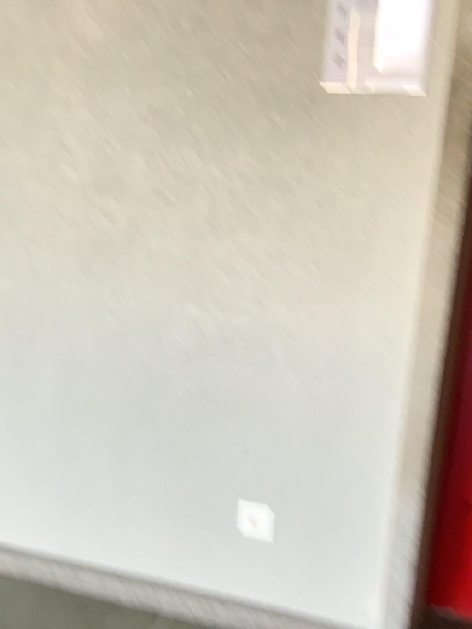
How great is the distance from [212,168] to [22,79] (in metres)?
0.53

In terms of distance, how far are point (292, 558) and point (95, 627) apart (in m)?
0.58

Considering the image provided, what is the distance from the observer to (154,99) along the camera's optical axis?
177 cm

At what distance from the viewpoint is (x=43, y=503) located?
7.11ft

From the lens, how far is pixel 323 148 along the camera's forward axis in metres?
1.66

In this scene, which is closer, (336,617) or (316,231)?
(316,231)

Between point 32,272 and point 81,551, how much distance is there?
32.7 inches

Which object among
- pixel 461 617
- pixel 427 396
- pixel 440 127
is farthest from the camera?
pixel 461 617

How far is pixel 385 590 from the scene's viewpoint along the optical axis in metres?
1.85

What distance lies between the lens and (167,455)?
198cm

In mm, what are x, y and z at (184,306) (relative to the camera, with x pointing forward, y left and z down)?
(1863, 127, -18)

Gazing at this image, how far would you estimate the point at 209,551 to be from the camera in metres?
2.01

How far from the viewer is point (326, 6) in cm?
159

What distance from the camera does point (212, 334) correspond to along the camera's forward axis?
186 centimetres

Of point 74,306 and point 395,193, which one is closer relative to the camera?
point 395,193

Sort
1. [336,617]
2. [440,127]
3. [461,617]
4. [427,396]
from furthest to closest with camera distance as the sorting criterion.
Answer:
[461,617], [336,617], [427,396], [440,127]

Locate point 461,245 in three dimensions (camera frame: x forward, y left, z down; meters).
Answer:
(1.73, -0.53, -0.16)

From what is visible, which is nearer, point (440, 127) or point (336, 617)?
point (440, 127)

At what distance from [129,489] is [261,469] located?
0.40 m

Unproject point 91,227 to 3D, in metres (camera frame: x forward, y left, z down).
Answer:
(1.90, 0.36, -0.22)

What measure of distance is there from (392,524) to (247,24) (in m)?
1.21

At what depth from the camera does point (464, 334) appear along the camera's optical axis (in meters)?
1.87

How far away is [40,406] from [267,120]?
1.01 metres
